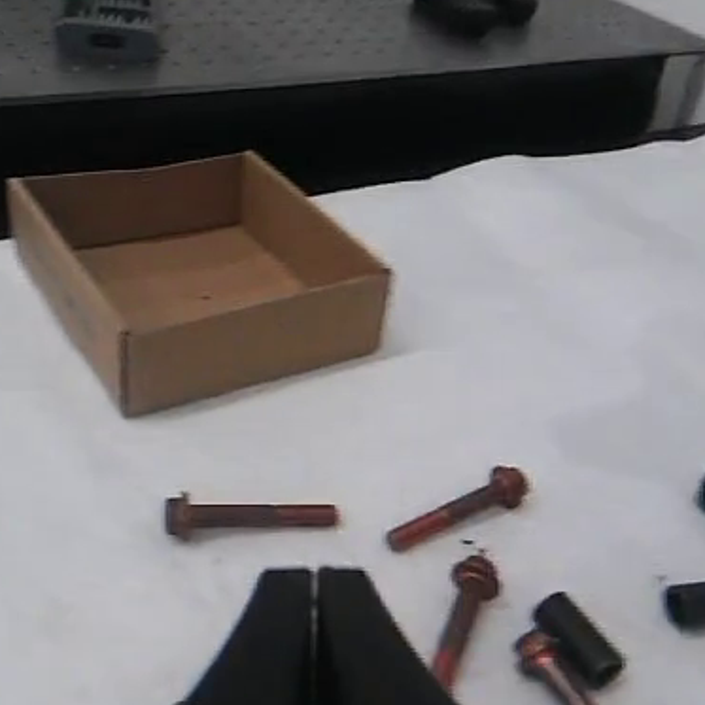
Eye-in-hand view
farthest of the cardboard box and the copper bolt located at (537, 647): the cardboard box
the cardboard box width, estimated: 17.1 centimeters
